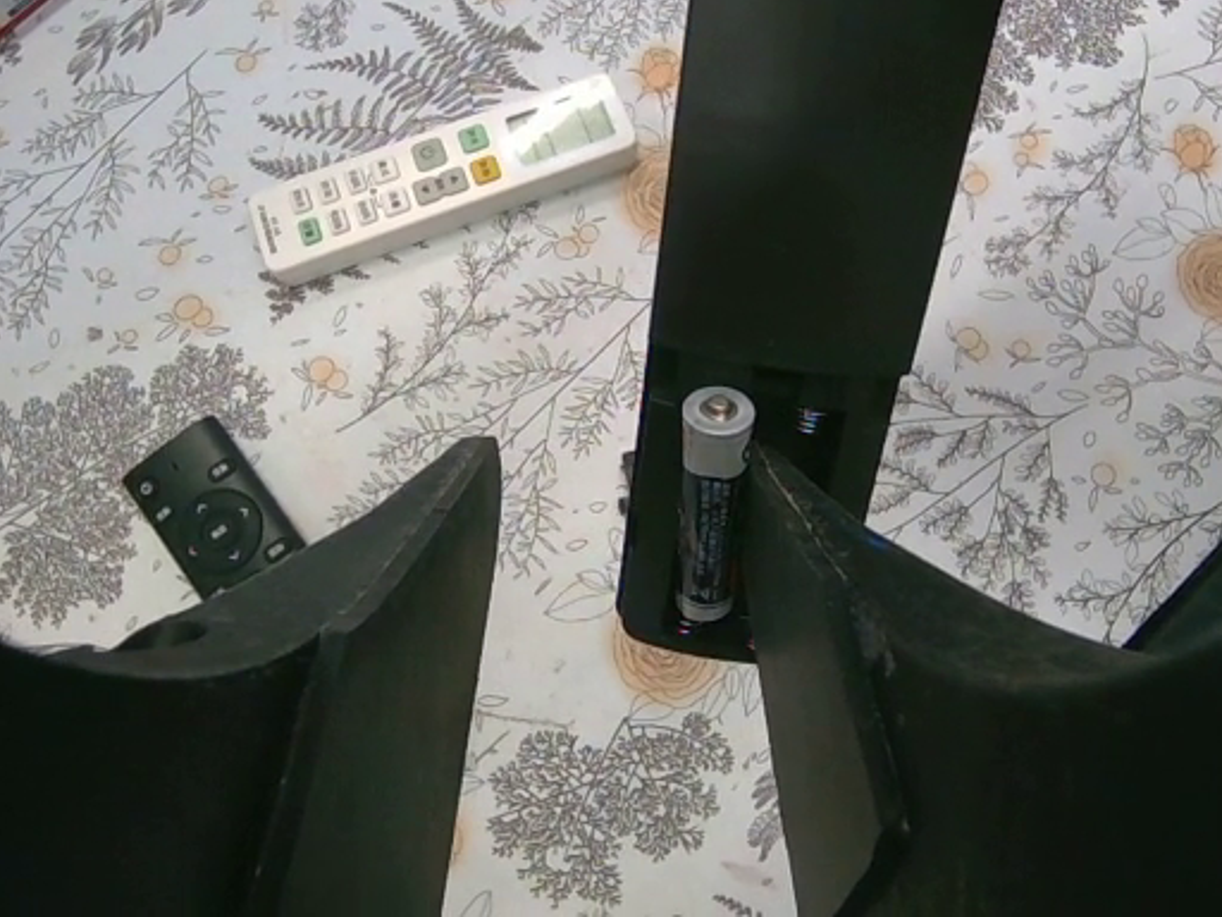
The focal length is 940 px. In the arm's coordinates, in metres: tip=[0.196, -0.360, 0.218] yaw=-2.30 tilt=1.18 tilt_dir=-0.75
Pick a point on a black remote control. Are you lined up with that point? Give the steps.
Black remote control: at (196, 488)
Going straight down, the gripper lands at: (617, 465)
Gap right in the picture: about -0.146 m
Gap up in the picture: about 0.025 m, ignoring height (the point only appears below the landing spot because of the viewpoint)
Picture right, in the arm's axes = (cos(yaw), sin(yaw)) = (cos(-2.30), sin(-2.30)) = (-0.666, -0.746)
Picture up, in the arm's axes = (-sin(yaw), cos(yaw)) = (0.746, -0.666)
Move = gap right * picture right + gap up * picture up = -0.146 * (-0.666, -0.746) + 0.025 * (0.746, -0.666) = (0.116, 0.092) m
Target = tip + move = (0.196, -0.360) + (0.116, 0.092) = (0.312, -0.268) m
Length of the move = sqrt(0.116^2 + 0.092^2) = 0.148 m
Lined up (within 0.02 m)? 0.148 >= 0.02, so no
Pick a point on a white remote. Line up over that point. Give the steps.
White remote: at (354, 211)
Going straight down, the gripper lands at: (617, 465)
Gap right in the picture: about -0.095 m
Gap up in the picture: about 0.128 m
Picture right, in the arm's axes = (cos(yaw), sin(yaw)) = (cos(-2.30), sin(-2.30)) = (-0.666, -0.746)
Picture up, in the arm's axes = (-sin(yaw), cos(yaw)) = (0.746, -0.666)
Move = gap right * picture right + gap up * picture up = -0.095 * (-0.666, -0.746) + 0.128 * (0.746, -0.666) = (0.159, -0.014) m
Target = tip + move = (0.196, -0.360) + (0.159, -0.014) = (0.355, -0.374) m
Length of the move = sqrt(0.159^2 + (-0.014)^2) = 0.160 m
Lined up before the move (within 0.02 m)? 0.160 >= 0.02, so no
